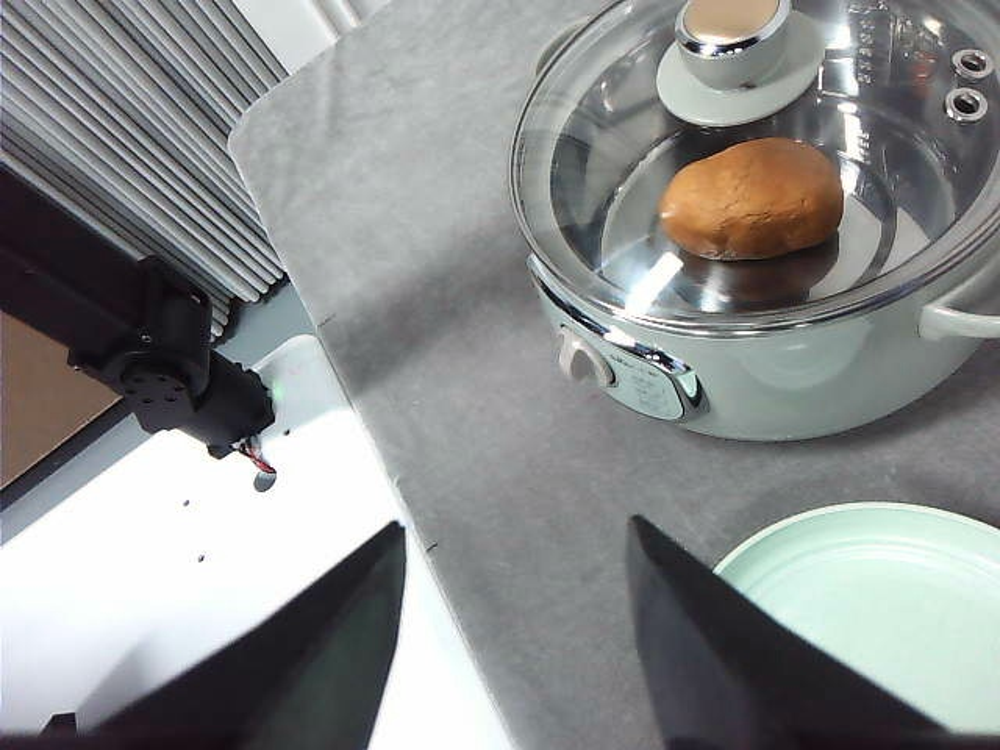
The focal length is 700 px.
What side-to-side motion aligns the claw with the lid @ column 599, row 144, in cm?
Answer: Right 5.2 cm.
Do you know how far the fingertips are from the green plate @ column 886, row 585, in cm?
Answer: 29.2 cm.
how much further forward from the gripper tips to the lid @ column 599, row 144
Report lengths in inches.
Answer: 13.6 in.
